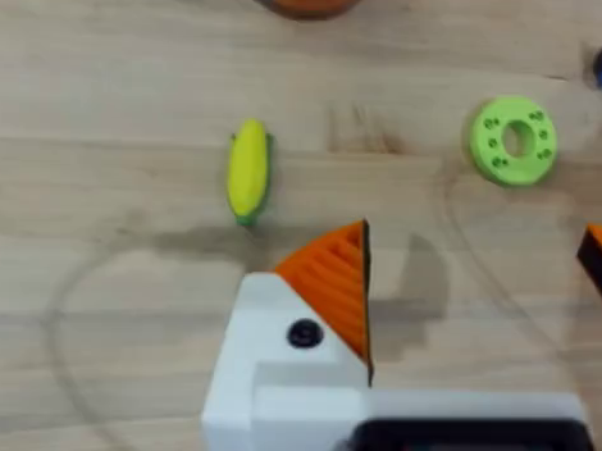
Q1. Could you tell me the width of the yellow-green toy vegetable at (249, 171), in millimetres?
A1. The yellow-green toy vegetable at (249, 171) has a width of 36 millimetres.

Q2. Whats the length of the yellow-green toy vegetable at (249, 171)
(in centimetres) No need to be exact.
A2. The estimated length of the yellow-green toy vegetable at (249, 171) is 9 centimetres.

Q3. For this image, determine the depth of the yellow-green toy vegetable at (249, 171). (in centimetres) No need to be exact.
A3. Along the camera's viewing axis, the yellow-green toy vegetable at (249, 171) is 39 centimetres out.

